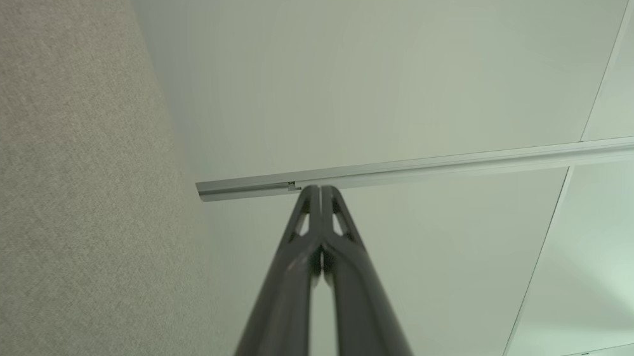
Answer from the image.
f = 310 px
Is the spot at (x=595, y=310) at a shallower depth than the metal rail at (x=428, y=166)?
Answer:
no
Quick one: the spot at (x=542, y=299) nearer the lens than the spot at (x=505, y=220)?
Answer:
no
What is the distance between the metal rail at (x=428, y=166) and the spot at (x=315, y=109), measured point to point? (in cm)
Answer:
33.9
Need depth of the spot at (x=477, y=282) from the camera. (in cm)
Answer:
104.7
